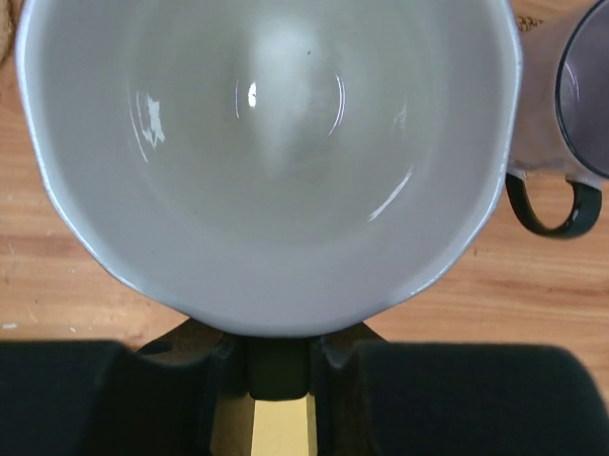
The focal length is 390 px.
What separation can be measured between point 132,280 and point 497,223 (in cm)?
27.0

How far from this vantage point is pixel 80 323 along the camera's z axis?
10.04 inches

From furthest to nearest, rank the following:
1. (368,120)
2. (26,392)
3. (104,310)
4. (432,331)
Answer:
1. (432,331)
2. (104,310)
3. (368,120)
4. (26,392)

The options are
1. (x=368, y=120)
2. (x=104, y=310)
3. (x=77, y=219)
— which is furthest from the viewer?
(x=104, y=310)

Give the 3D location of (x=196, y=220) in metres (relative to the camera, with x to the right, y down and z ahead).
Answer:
(-0.024, -0.002, 0.087)

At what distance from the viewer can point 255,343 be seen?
0.078 meters

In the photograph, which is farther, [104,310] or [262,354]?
[104,310]

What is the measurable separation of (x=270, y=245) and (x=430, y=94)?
48mm

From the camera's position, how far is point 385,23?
8.9cm

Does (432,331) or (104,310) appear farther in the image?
(432,331)

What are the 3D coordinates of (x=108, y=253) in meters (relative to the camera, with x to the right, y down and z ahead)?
(-0.037, 0.005, 0.074)

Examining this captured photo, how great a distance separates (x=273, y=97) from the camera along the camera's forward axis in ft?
0.353

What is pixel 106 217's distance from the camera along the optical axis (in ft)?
0.248

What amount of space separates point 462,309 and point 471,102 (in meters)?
0.244

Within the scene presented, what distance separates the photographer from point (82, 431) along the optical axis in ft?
0.097

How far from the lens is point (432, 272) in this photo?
77 mm

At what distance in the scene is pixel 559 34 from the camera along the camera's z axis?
0.584 ft

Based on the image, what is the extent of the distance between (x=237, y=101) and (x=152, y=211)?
0.135 ft

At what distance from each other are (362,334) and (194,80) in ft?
0.238

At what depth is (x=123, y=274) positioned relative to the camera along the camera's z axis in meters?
0.074

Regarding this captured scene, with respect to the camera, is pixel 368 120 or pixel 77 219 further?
pixel 368 120

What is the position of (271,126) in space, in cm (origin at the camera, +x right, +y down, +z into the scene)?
(-0.9, -2.8, 10.8)

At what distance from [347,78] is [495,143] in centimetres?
4.4
